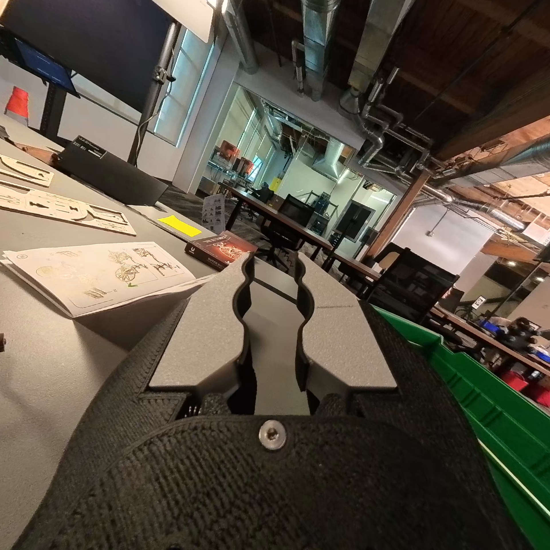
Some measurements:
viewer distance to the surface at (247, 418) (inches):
2.1
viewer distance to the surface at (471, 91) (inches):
124.6
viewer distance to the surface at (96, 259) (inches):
9.4
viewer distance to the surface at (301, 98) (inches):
176.4
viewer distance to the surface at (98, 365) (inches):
6.3
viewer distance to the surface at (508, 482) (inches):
4.0
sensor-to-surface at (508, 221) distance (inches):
179.9
